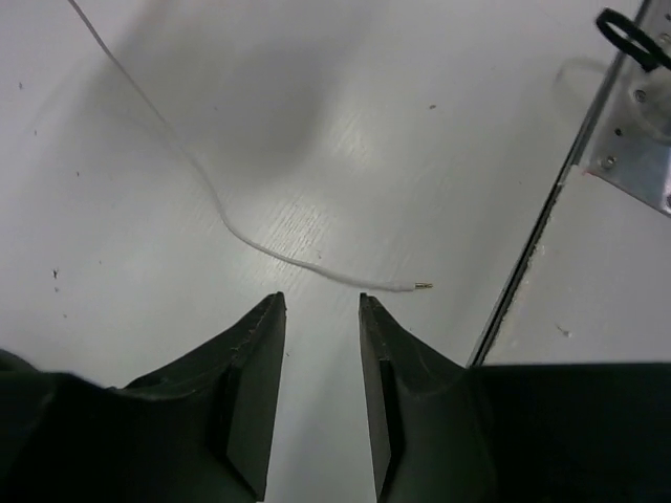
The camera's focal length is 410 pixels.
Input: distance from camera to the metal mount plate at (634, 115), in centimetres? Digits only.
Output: 31.9
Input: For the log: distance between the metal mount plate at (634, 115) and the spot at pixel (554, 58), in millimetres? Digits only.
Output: 78
